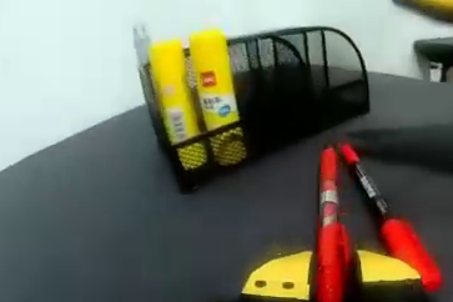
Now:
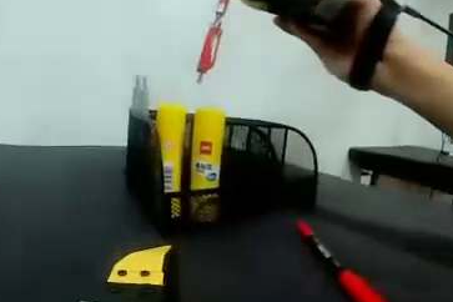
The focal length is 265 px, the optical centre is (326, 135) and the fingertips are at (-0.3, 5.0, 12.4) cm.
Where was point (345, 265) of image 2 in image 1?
[391, 211]
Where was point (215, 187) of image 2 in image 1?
[233, 121]
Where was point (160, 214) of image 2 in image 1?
[179, 167]
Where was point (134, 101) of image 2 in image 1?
[138, 53]
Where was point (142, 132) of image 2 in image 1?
[149, 84]
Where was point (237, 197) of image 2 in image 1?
[270, 124]
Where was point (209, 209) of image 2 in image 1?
[233, 146]
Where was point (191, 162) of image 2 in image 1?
[200, 100]
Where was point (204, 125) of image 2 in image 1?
[200, 54]
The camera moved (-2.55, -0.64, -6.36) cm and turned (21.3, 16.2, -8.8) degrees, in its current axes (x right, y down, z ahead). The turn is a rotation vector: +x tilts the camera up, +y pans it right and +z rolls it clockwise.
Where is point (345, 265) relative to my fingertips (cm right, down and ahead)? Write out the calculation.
In image 1: (391, 211)
Lens distortion: too large to triangulate
Estimated depth ≈ 20.0 cm
Right of the camera ≈ 1.6 cm
Down from the camera ≈ 10.8 cm
Offset = (right, down, depth) − fingertips = (1.6, 10.8, 20.0) − (-0.3, 5.0, 12.4) = (1.9, 5.8, 7.6) cm
Between the fingers? no
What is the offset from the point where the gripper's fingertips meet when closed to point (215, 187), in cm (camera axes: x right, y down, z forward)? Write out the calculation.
In image 1: (233, 121)
Lens distortion: large, but it has little effect on this depth
Corrected for the turn = (233, 121) rotated by (-21.3, -16.2, 8.8) degrees = (125, 205)
Shift in x = 125 − 215 = -90 px
Pixels from centre = 125 − 326 = -201 px
Depth = (focal length × move right − pixels from centre × move ahead) ÷ shift = (265 × (-2.55) − (-201) × (-6.36)) ÷ (-90) = (-675.75 − 1278.36) ÷ (-90) = -1954.11 ÷ (-90) = 21.7 cm
Right of the camera ≈ -9.9 cm
Down from the camera ≈ 4.6 cm
Offset = (right, down, depth) − fingertips = (-9.9, 4.6, 21.7) − (-0.3, 5.0, 12.4) = (-9.6, -0.4, 9.3) cm
Between the fingers? no
